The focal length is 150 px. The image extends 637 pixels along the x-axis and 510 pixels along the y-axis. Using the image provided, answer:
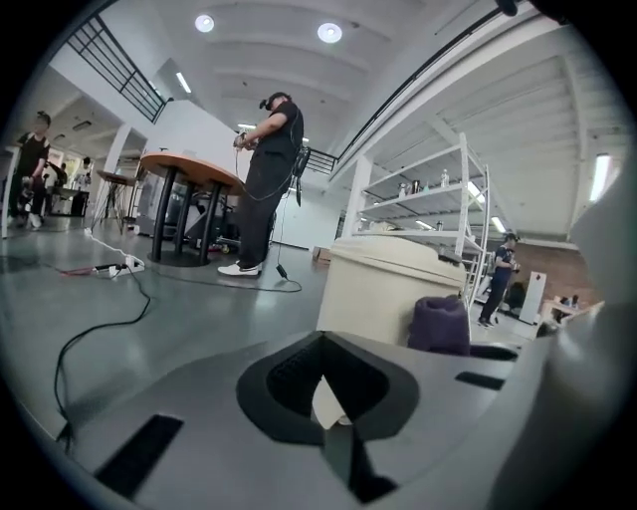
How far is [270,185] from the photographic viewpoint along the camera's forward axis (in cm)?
100.8

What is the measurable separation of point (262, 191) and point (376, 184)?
1939 millimetres

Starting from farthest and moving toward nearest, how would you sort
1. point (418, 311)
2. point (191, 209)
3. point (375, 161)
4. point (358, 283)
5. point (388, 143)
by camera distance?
point (375, 161)
point (388, 143)
point (191, 209)
point (358, 283)
point (418, 311)

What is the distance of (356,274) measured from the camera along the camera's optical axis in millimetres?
229

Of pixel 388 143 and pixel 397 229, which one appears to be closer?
pixel 397 229

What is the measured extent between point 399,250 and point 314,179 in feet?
17.416

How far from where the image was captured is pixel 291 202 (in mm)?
5620

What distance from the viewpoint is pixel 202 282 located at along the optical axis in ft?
2.587

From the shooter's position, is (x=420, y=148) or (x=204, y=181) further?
(x=420, y=148)

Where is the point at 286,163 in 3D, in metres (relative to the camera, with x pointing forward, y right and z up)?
(1.012, -0.257, 0.695)

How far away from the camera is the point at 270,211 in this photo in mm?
1082

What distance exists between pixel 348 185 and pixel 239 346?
15.992 feet

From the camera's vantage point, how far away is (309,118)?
483.3 centimetres

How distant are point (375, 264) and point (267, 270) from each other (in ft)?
4.723

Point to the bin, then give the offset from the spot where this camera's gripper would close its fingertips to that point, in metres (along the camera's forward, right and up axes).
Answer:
[383,284], offset (0.079, 0.076, 0.016)

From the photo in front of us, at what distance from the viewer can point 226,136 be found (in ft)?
8.714

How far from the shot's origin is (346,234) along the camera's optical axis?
9.013 ft

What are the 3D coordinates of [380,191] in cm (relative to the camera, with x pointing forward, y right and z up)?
(244.1, 106.8, 114.5)
